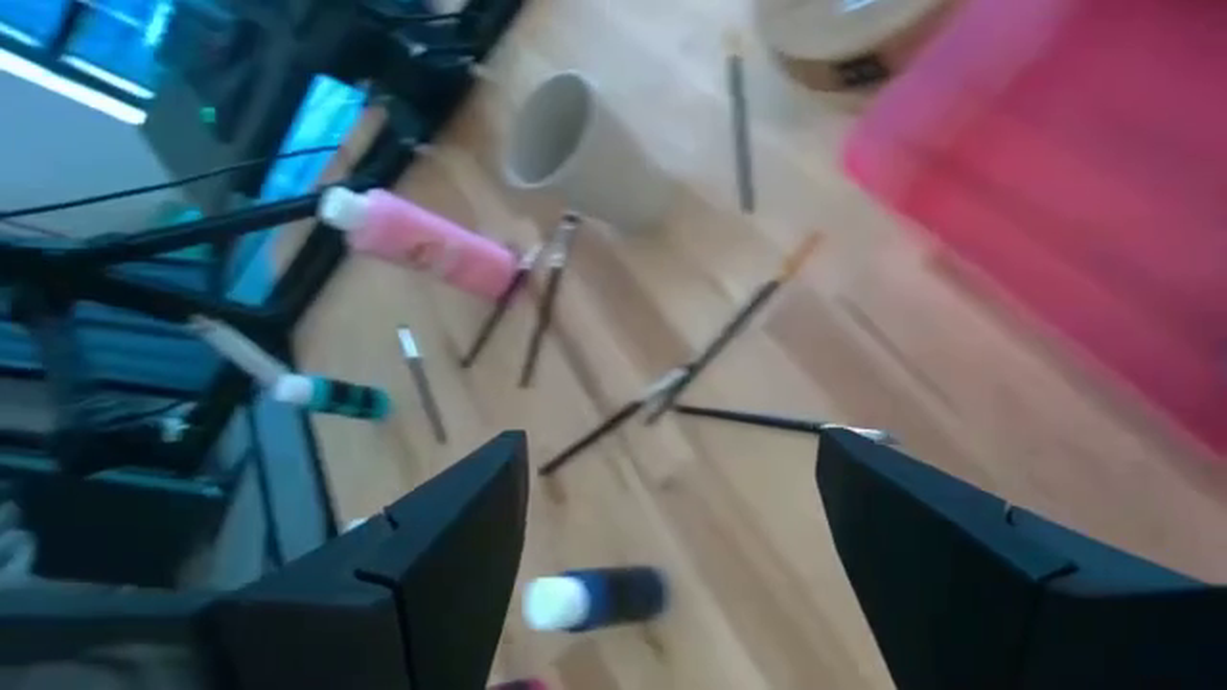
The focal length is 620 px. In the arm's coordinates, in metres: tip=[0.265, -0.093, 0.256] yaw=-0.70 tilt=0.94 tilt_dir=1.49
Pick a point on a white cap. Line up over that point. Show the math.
White cap: pixel (556, 595)
Where the gripper would land: (988, 533)
Gap right in the picture ~ -0.192 m
Gap up in the picture ~ -0.028 m
Picture right, in the arm's axes = (cos(yaw), sin(yaw)) = (cos(-0.70), sin(-0.70)) = (0.765, -0.644)
Picture up, in the arm's axes = (-sin(yaw), cos(yaw)) = (0.644, 0.765)
Move = gap right * picture right + gap up * picture up = -0.192 * (0.765, -0.644) + (-0.028) * (0.644, 0.765) = (-0.165, 0.102) m
Goal = tip + move = (0.265, -0.093) + (-0.165, 0.102) = (0.100, 0.009) m
Distance to move = sqrt((-0.165)**2 + 0.102**2) = 0.194 m
Lined up before moving (within 0.02 m)? 0.194 >= 0.02, so no
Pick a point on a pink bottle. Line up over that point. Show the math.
Pink bottle: pixel (393, 230)
Where the gripper would land: (988, 533)
Gap right in the picture ~ -0.327 m
Gap up in the picture ~ 0.222 m
Picture right, in the arm's axes = (cos(yaw), sin(yaw)) = (cos(-0.70), sin(-0.70)) = (0.765, -0.644)
Picture up, in the arm's axes = (-sin(yaw), cos(yaw)) = (0.644, 0.765)
Move = gap right * picture right + gap up * picture up = -0.327 * (0.765, -0.644) + 0.222 * (0.644, 0.765) = (-0.107, 0.380) m
Goal = tip + move = (0.265, -0.093) + (-0.107, 0.380) = (0.158, 0.287) m
Distance to move = sqrt((-0.107)**2 + 0.380**2) = 0.395 m
Lined up before moving (within 0.02 m)? 0.395 >= 0.02, so no
